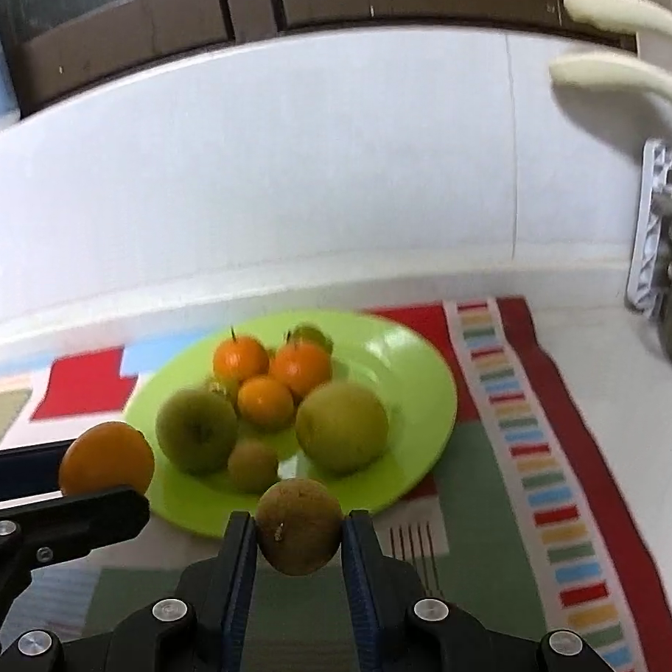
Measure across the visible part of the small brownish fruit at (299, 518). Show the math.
Actual span: about 2.7 cm
Edges: (299, 478), (299, 575)
Apparent span = 575 - 478 = 97 px
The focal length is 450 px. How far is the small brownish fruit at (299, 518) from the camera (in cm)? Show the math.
Depth = focal length * actual span / apparent span = 450 * 2.7 / 97 = 12.5 cm
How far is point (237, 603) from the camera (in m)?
0.08
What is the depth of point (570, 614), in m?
0.17
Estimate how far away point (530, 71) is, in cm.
25.2
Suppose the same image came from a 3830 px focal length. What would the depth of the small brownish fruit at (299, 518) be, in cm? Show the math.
Depth = focal length * actual span / apparent span = 3830 * 2.7 / 97 = 106.6 cm
